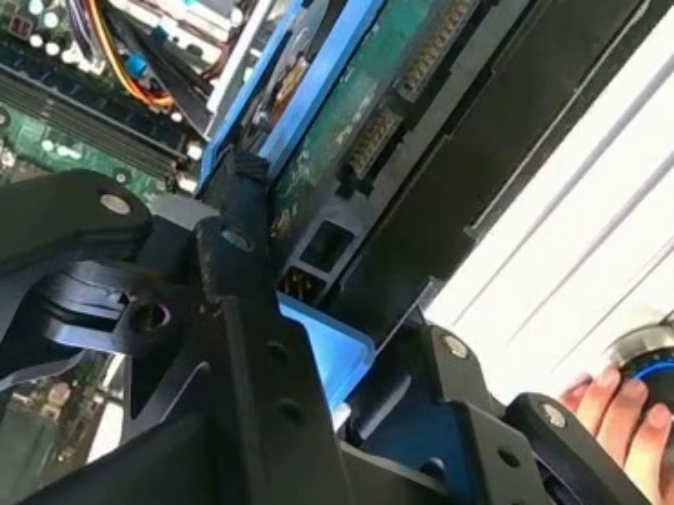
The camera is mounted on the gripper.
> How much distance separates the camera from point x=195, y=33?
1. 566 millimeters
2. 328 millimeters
2
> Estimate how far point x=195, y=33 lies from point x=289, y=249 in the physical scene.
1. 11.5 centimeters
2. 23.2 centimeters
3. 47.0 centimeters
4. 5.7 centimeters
2
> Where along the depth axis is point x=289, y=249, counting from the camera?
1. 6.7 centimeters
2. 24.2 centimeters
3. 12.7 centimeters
3
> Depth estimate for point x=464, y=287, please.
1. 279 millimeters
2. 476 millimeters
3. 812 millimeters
2
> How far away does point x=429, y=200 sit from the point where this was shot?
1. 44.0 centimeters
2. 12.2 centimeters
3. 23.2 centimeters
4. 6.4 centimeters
2
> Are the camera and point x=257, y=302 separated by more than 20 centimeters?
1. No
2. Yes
1
